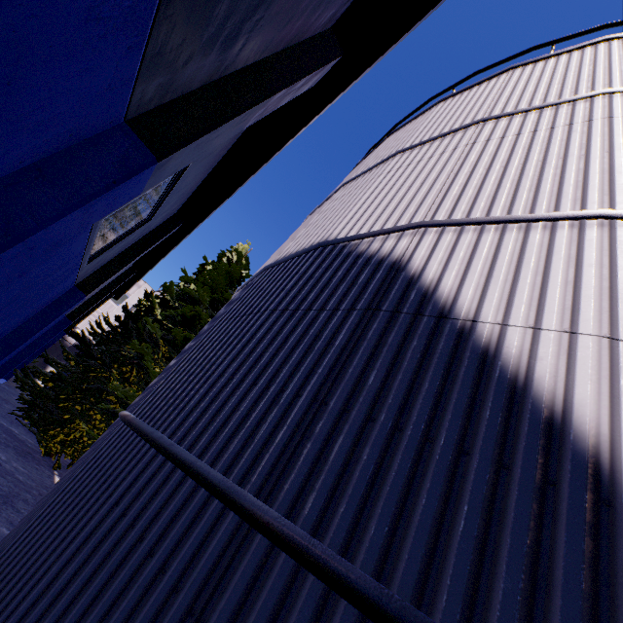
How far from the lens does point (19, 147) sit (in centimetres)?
263

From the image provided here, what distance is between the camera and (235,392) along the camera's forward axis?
9.29ft

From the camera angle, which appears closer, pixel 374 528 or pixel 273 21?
pixel 374 528

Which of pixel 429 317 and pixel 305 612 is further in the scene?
pixel 429 317

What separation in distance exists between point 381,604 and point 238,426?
147cm

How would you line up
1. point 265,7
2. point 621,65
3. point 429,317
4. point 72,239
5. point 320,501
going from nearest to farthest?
point 320,501 < point 429,317 < point 265,7 < point 621,65 < point 72,239

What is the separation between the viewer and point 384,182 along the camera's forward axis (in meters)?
5.21

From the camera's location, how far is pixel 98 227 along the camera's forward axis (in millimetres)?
6617

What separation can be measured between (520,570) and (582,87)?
20.8 ft

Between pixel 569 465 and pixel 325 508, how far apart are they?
122 centimetres

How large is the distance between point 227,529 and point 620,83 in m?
6.97

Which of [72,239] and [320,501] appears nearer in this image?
[320,501]

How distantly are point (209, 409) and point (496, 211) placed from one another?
133 inches

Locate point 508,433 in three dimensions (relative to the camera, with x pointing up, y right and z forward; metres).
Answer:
(-0.65, 1.05, 1.65)

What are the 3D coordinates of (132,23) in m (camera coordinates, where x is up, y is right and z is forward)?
(2.16, -1.34, 2.33)

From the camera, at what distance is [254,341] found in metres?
3.36

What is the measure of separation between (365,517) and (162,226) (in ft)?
46.7

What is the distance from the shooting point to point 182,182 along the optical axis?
8.91 metres

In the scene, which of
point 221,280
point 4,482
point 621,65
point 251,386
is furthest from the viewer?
point 221,280

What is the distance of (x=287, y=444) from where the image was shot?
82.4 inches

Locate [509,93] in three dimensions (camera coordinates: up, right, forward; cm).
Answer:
(389, 354, 557)

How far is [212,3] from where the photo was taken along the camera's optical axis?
9.20 ft

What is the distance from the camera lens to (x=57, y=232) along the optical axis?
333cm
